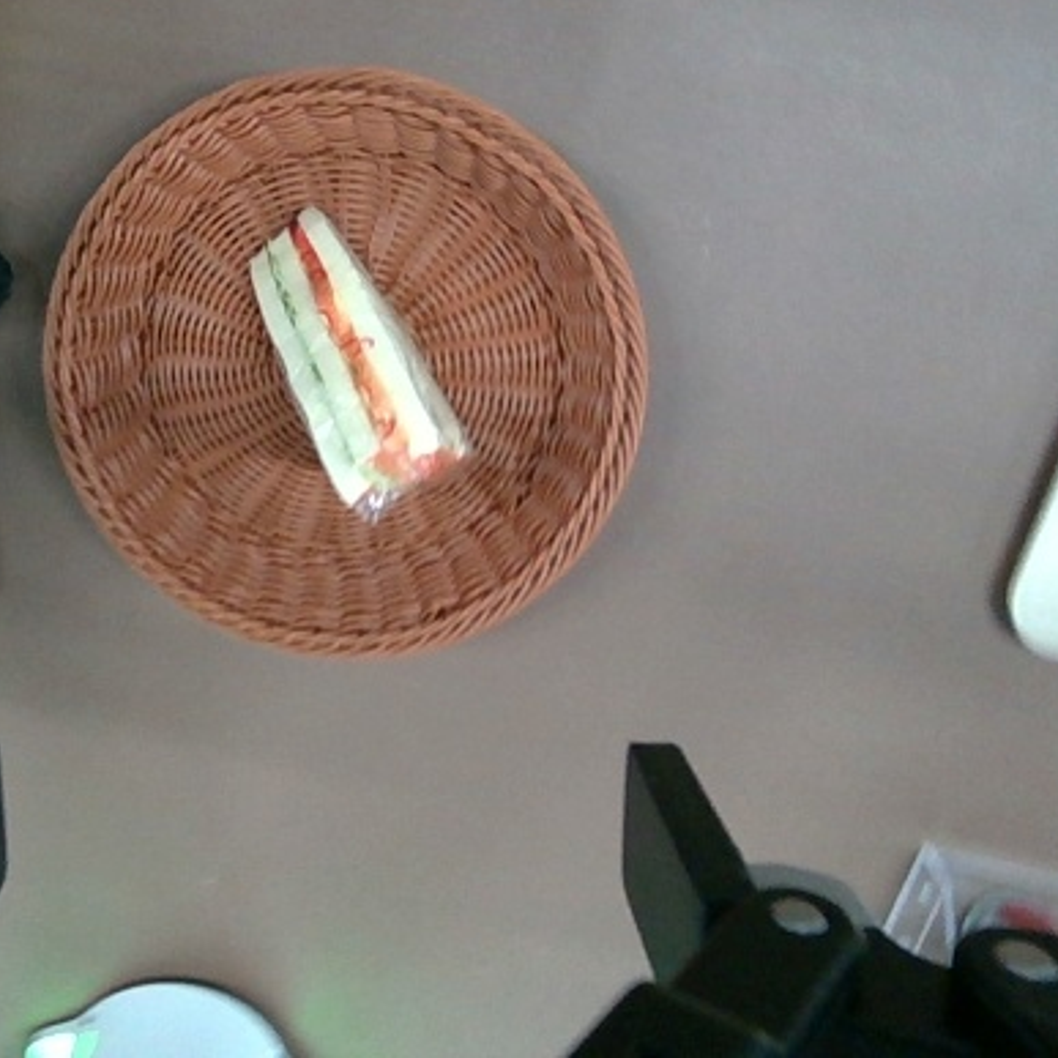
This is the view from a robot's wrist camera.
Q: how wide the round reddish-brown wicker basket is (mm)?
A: 290 millimetres
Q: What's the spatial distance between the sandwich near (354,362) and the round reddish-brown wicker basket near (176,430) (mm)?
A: 143 millimetres
